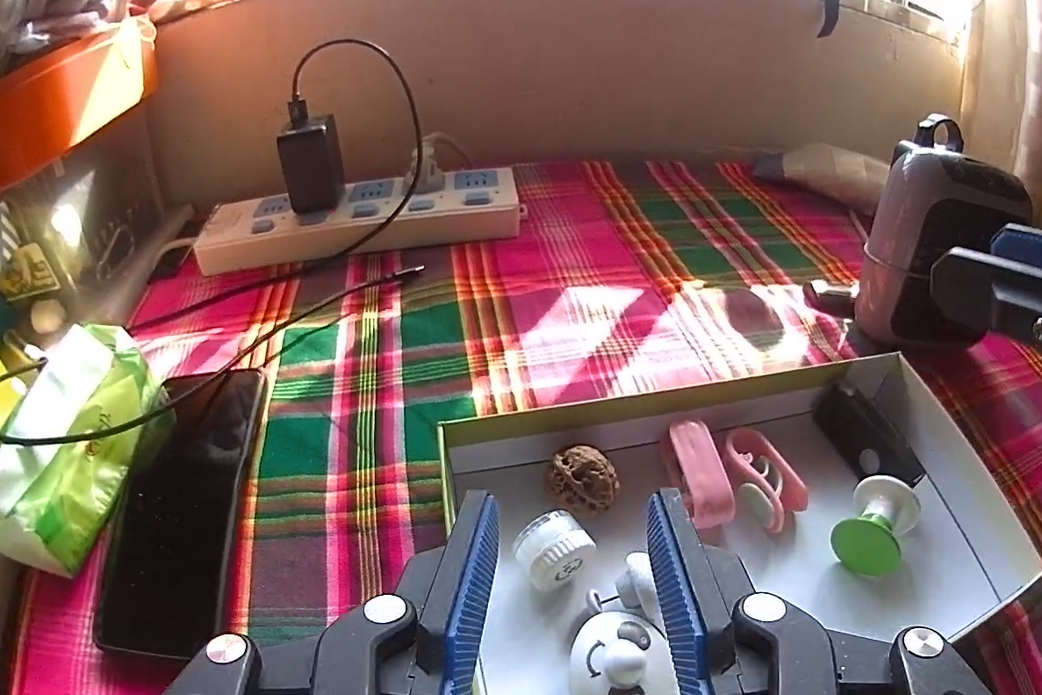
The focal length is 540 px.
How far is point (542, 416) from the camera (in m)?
0.220
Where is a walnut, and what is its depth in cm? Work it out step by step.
Location: (583, 481)
Endpoints: (554, 455), (612, 503)
Size in pixels = sqrt((612 - 554)**2 + (503 - 455)**2) = 75 px
Actual size ~ 3.0 cm
Distance = focal length * actual size / size in pixels = 540 * 3.0 / 75 = 21.6 cm
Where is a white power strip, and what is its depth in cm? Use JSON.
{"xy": [476, 204], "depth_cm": 36.6}
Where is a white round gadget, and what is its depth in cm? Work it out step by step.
Location: (554, 545)
Endpoints: (524, 571), (581, 527)
Size in pixels = sqrt((581 - 524)**2 + (571 - 527)**2) = 72 px
Actual size ~ 2.6 cm
Distance = focal length * actual size / size in pixels = 540 * 2.6 / 72 = 19.5 cm
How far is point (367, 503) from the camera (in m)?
0.219
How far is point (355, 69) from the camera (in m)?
0.410
